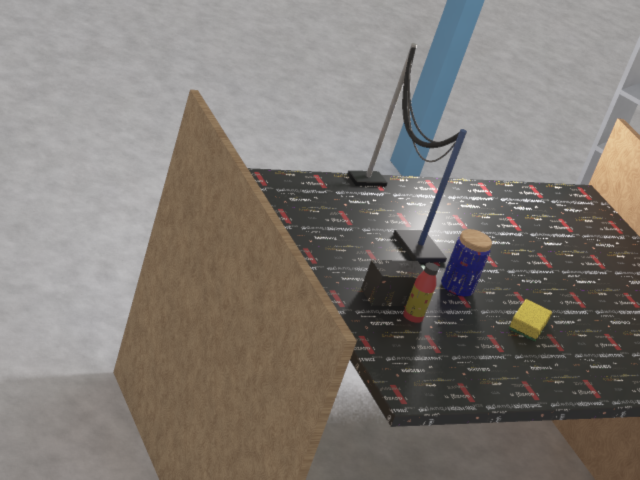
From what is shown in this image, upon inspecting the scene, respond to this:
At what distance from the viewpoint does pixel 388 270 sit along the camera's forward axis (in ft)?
10.696

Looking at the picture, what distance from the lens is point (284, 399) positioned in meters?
2.991

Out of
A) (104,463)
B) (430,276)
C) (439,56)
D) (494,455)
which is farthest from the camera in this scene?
(439,56)

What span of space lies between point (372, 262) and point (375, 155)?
511 mm

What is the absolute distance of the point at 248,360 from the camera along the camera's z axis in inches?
123.82

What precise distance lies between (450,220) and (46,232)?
1273 mm

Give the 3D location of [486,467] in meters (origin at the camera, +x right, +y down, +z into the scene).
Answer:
(0.442, 0.604, 3.985)

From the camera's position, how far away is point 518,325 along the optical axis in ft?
10.957

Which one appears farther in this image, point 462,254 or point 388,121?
point 388,121

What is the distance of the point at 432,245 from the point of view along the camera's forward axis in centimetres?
354.6

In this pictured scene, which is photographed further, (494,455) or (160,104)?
(160,104)

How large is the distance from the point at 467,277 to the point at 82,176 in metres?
1.687

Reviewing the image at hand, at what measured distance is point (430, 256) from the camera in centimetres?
349.9

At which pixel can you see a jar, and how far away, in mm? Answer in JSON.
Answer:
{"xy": [466, 263], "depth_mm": 3362}

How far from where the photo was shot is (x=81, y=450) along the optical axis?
11.751 ft

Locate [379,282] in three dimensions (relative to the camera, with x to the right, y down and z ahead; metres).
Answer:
(0.128, 0.092, 3.243)

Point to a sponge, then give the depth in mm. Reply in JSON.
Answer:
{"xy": [530, 320], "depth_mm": 3346}

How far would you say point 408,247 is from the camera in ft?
11.503

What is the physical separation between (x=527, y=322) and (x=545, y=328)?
86mm
